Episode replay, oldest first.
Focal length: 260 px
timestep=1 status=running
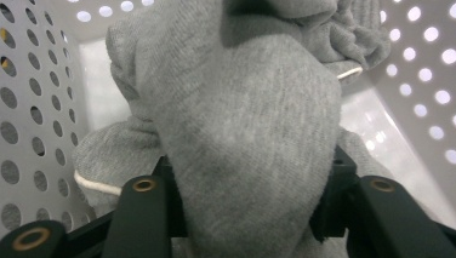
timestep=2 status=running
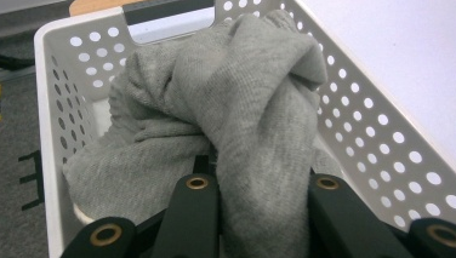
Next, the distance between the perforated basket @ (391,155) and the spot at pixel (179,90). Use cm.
Approximately 15.5 cm.
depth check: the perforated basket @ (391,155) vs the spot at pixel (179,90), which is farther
It would be the perforated basket @ (391,155).
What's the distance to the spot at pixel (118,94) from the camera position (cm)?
14.9 cm from the camera.
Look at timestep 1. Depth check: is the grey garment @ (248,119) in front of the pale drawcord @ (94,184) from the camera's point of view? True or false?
True.
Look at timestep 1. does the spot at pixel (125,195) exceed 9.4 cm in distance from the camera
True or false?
False.
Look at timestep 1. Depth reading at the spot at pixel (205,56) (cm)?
Roughly 7.0 cm.
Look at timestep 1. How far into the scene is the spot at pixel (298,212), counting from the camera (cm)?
About 7.1 cm from the camera.
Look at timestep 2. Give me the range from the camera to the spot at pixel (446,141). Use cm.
Roughly 25.6 cm.
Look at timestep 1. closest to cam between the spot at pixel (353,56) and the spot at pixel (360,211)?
Pretty sure it's the spot at pixel (360,211).
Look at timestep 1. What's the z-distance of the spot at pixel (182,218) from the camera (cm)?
Looks like 7.9 cm.
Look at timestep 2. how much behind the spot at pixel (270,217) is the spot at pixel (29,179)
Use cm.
Depth difference is 78.9 cm.
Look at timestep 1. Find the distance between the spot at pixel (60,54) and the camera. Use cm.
It's about 15.5 cm away.
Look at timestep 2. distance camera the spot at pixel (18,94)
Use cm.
Maybe 104.5 cm.
